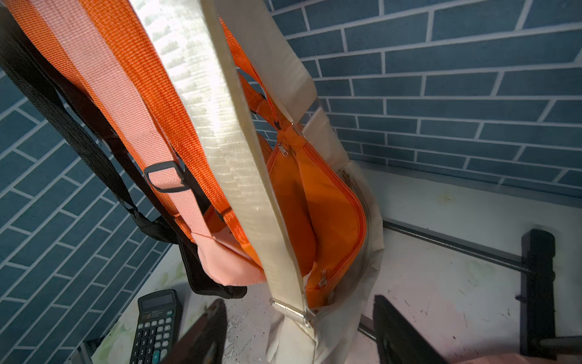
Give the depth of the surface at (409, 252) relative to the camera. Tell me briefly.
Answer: Looks like 15.4 inches.
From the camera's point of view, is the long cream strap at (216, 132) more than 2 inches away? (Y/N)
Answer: Y
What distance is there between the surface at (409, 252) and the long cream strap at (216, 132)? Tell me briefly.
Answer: roughly 16.4 inches
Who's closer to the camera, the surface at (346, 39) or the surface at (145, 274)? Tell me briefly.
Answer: The surface at (346, 39) is nearer the lens.
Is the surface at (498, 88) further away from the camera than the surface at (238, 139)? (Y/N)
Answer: Y
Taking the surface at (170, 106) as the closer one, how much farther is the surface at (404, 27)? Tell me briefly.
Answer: Something like 5.7 inches.
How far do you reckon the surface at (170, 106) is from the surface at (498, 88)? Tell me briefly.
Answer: Roughly 16.5 inches in a straight line.
